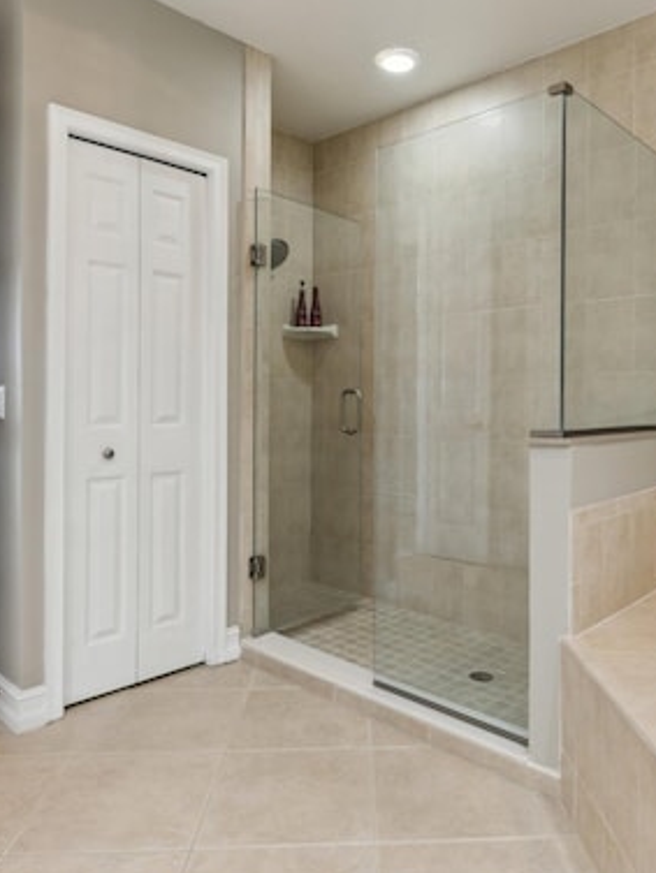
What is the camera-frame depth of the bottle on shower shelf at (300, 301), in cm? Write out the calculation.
Edges: (299, 281), (301, 327)
Physical size across the view ~ 21.3 cm
Apparent size = sqrt((301 - 299)**2 + (327 - 281)**2) = 46 px
Focal length ~ 660 px
Depth = focal length * physical size / apparent size = 660 * 21.3 / 46 = 305.6 cm
